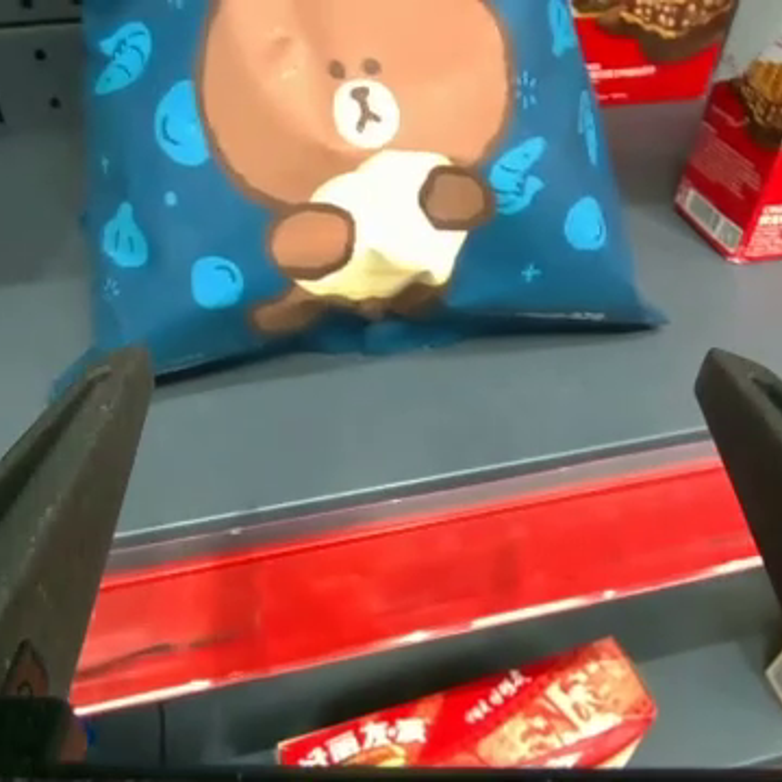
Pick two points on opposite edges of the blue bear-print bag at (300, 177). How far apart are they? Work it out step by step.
Physical size ≈ 16.7 cm
Edge pixels: (90, 188), (609, 163)
Apparent size = √((609 − 90)² + (188 − 163)²) = 520 px
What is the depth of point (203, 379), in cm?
24.6
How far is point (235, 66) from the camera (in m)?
0.196
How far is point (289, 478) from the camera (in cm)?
21.1
